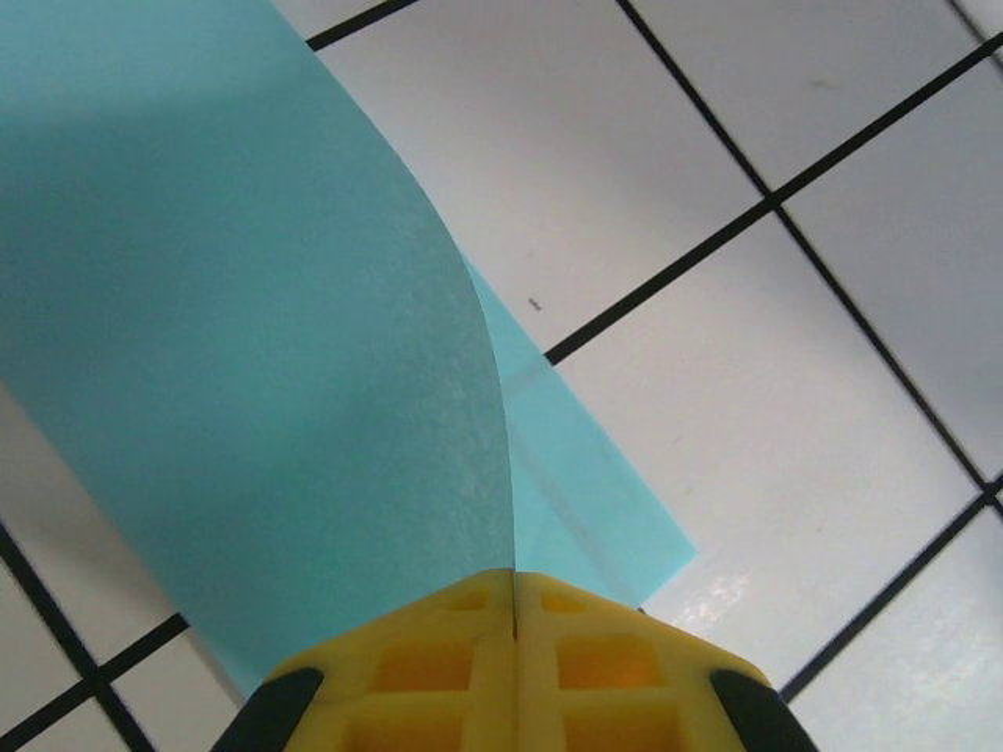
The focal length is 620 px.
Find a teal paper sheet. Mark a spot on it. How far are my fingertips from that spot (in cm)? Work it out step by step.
Where the fingertips would meet: at (508, 605), depth: about 9.4 cm
Teal paper sheet: at (245, 345), depth: about 14.0 cm
Forward = object depth - fingertip depth = 14.0 - 9.4 = 4.6 cm
Right of the fingertips: about -5.9 cm
Down from the fingertips: about -4.2 cm
Distance = sqrt(forward^2 + right^2 + down^2) = sqrt(4.6^2 + (-5.9)^2 + (-4.2)^2) = 8.6 cm
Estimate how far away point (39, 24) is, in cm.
14.5
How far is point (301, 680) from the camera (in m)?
0.06
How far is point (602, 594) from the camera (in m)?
0.15
